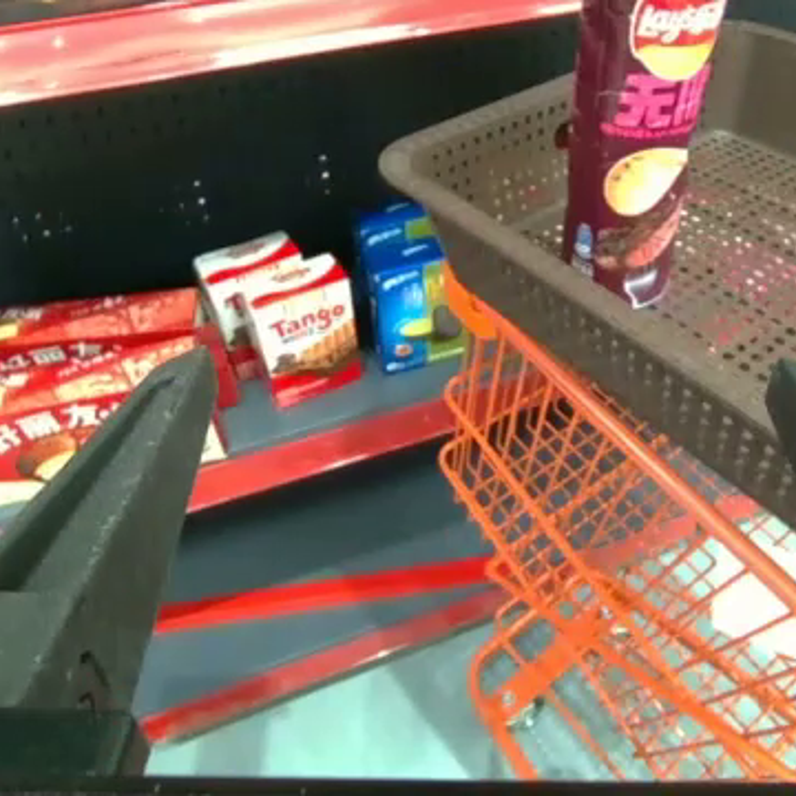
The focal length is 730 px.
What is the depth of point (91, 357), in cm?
65.1
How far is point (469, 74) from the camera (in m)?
0.737
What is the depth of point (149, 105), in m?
0.659
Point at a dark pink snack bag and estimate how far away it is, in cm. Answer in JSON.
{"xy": [648, 36], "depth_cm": 32.5}
